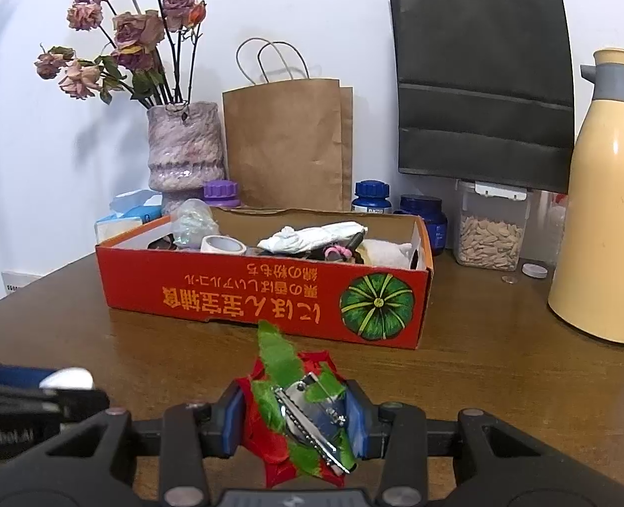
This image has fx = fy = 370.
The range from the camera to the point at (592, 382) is 23.3 cm.
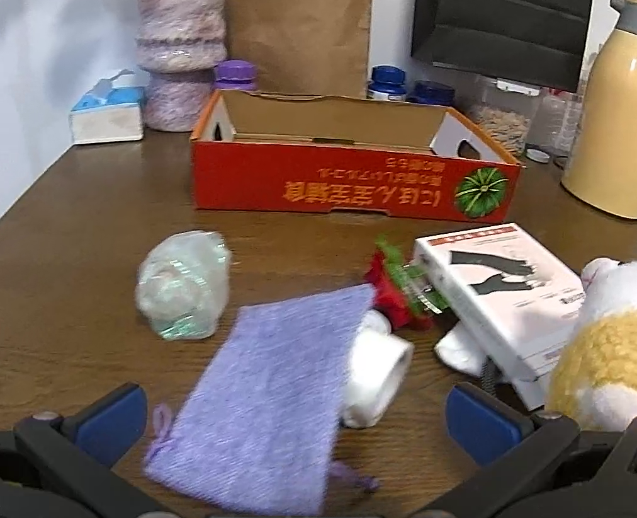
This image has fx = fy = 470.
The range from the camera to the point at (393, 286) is 30.7 cm.
